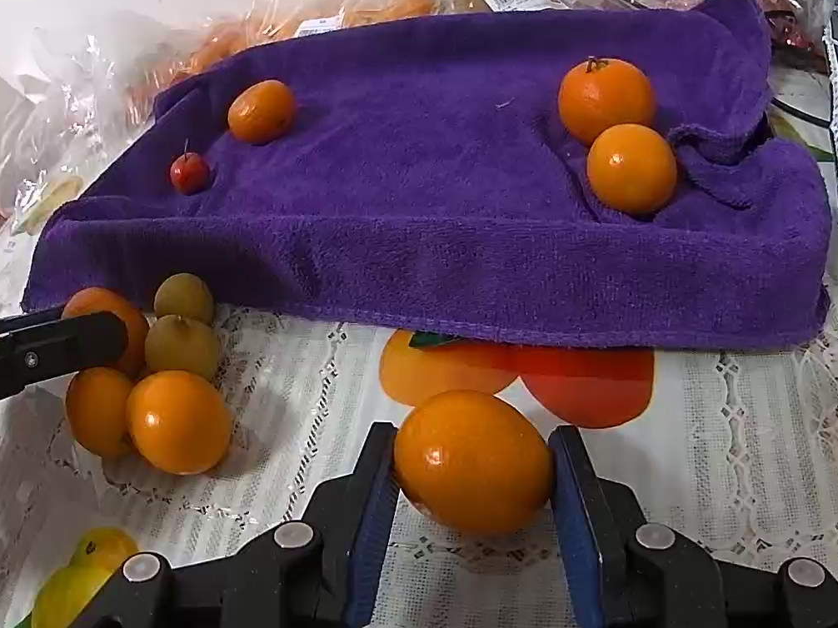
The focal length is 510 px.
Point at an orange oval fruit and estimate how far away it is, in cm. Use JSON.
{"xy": [471, 461], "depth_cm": 9.9}
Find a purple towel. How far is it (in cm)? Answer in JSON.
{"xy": [424, 191], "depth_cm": 21.2}
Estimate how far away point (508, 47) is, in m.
0.283
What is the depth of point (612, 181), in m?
0.169
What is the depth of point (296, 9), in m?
0.365
